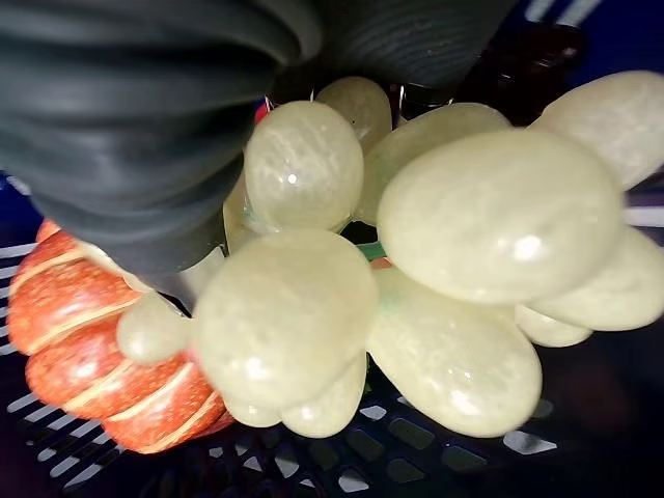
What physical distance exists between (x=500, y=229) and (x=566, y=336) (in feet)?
0.163

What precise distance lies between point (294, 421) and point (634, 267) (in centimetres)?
9.3

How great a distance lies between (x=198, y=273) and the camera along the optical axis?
0.086m

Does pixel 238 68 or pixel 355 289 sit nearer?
pixel 238 68

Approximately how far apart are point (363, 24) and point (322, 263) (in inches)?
2.26

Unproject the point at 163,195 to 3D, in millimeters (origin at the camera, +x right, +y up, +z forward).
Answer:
(-28, 13, 62)

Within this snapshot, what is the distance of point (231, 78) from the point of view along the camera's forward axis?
0.053m

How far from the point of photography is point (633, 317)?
0.078 m

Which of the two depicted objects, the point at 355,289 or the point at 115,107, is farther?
the point at 355,289

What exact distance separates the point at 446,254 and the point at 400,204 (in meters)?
0.016

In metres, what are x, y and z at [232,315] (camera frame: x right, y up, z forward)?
(-0.018, -0.012, 0.075)

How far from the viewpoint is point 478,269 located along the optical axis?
0.073m

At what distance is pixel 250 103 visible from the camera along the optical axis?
0.064 m

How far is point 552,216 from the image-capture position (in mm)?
67

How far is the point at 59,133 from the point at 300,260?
0.163ft

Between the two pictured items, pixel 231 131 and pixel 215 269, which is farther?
pixel 215 269

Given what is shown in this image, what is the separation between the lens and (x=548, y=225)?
6.7 centimetres

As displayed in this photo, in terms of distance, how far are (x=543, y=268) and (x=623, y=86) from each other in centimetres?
5.0

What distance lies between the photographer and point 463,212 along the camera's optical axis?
7.3cm

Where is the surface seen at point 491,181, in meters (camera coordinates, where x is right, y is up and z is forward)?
(0.038, 0.018, 0.071)

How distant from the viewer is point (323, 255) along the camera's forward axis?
0.082 metres
